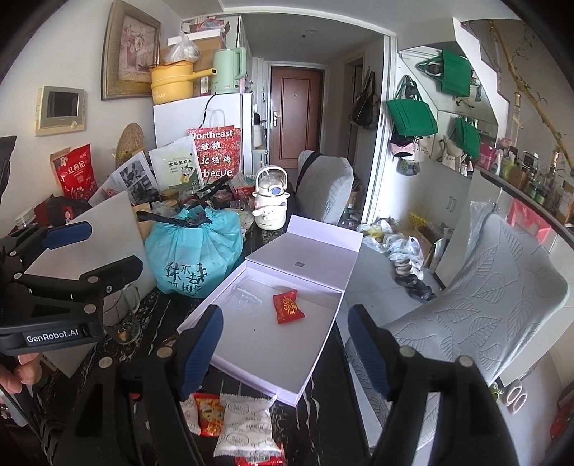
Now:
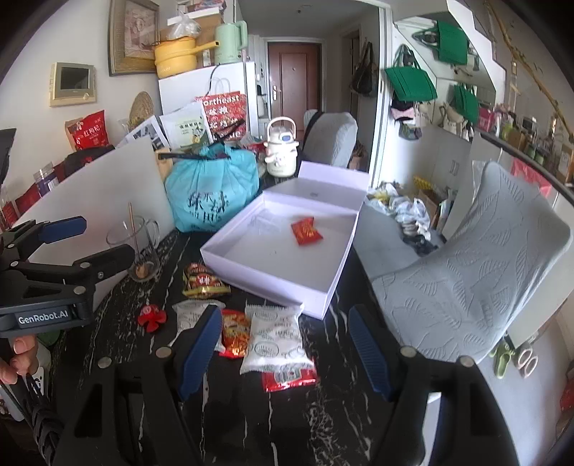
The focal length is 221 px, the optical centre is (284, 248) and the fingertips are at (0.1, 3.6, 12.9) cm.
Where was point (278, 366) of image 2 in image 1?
[248, 451]
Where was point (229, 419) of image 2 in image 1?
out of view
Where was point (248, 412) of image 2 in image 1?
out of view
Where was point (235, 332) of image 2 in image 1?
[210, 418]
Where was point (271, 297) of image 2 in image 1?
[246, 382]
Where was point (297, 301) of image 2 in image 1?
[270, 391]
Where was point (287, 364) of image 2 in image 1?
[257, 450]
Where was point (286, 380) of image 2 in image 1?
[256, 461]
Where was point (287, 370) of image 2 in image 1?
[256, 455]
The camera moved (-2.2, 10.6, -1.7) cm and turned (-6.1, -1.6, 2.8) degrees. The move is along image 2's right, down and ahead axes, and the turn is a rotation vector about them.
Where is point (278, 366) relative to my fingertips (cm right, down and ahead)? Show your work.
Same point in image 1: (248, 451)
Lens distortion: too large to triangulate
Depth by eye ≈ 24.0 cm
Right of the camera ≈ -0.7 cm
Down from the camera ≈ 14.3 cm
From the fingertips = (right, down, depth) - fingertips = (-0.7, 14.3, 24.0) - (0.1, 3.6, 12.9) = (-0.8, 10.7, 11.1) cm
If I closed now, would that point be between the fingertips? no
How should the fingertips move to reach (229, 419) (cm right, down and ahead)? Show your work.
Same point in image 1: out of view, so can't triangulate
Depth by eye ≈ 20.7 cm
Right of the camera ≈ -6.8 cm
Down from the camera ≈ 21.2 cm
From the fingertips = (right, down, depth) - fingertips = (-6.8, 21.2, 20.7) - (0.1, 3.6, 12.9) = (-6.9, 17.6, 7.8) cm
If I closed now, would that point be between the fingertips? no
